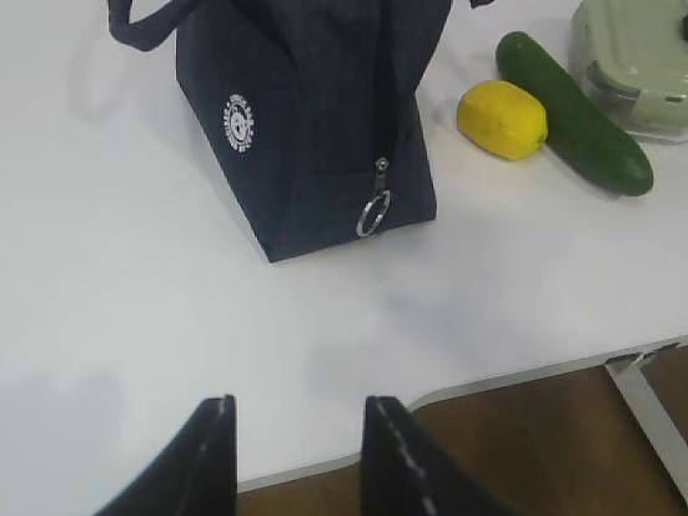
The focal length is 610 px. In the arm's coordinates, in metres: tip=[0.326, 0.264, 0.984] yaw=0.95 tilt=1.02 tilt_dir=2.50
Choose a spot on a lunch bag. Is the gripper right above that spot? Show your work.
Lunch bag: at (314, 113)
Going straight down, the gripper lands: below the picture
Error right in the picture: about 0.011 m
Error up in the picture: about 0.210 m
Picture right, in the arm's axes = (cos(yaw), sin(yaw)) = (cos(0.95), sin(0.95)) = (0.582, 0.813)
Picture up, in the arm's axes = (-sin(yaw), cos(yaw)) = (-0.813, 0.582)
Move = error right * picture right + error up * picture up = 0.011 * (0.582, 0.813) + 0.210 * (-0.813, 0.582) = (-0.164, 0.131) m
Target = tip + move = (0.326, 0.264) + (-0.164, 0.131) = (0.162, 0.395) m
Distance to move = sqrt((-0.164)^2 + 0.131^2) = 0.210 m
Lined up (within 0.02 m)? 0.210 >= 0.02, so no
